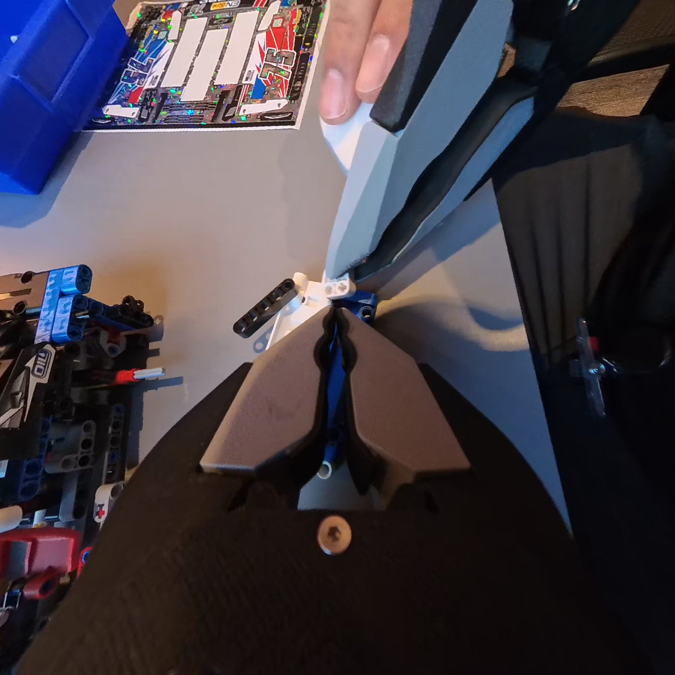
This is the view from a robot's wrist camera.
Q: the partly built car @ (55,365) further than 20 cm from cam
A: No
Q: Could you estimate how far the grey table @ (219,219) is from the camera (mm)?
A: Approx. 193 mm
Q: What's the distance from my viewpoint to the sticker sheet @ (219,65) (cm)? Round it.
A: Approx. 24 cm
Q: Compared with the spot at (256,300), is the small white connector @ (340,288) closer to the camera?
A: Yes
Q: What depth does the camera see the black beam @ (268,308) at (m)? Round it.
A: Approx. 0.15 m
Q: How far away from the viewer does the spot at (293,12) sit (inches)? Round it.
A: Approx. 9 in
